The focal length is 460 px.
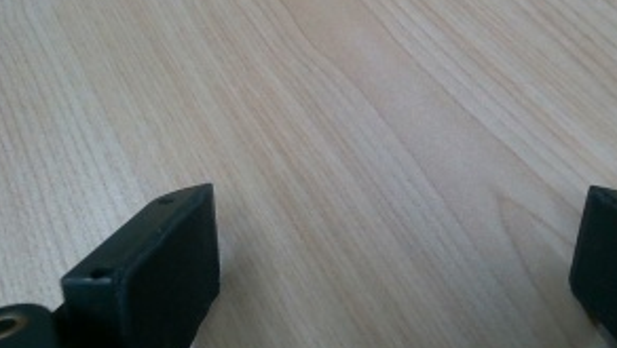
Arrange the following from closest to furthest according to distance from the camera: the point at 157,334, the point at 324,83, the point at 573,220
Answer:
the point at 157,334
the point at 573,220
the point at 324,83

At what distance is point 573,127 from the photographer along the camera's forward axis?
115mm

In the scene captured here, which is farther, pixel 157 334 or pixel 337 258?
pixel 337 258

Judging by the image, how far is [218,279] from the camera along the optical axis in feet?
0.33

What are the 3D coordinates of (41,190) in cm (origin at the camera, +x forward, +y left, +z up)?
(11.8, 6.5, -0.4)

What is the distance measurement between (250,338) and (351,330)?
21 mm

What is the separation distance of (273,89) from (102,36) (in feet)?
0.19

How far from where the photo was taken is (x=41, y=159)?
0.404 feet

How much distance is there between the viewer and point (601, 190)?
0.08m

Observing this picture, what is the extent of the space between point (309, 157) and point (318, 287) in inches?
1.34

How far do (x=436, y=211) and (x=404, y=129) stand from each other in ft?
0.08

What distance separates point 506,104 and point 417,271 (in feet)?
0.18

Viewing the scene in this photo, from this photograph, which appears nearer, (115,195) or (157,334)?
(157,334)

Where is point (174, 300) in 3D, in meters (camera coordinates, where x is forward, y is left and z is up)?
(0.073, 0.021, -0.020)

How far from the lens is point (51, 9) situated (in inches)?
6.03

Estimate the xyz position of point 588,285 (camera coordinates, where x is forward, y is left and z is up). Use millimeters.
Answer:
(84, -55, -22)

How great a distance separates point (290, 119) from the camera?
123mm

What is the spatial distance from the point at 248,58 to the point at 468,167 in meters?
0.07

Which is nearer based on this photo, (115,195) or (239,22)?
(115,195)

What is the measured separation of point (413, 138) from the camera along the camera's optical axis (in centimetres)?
11.7

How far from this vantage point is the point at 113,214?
0.371ft

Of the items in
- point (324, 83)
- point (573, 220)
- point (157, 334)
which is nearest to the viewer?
point (157, 334)

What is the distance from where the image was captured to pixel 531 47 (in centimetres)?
13.0
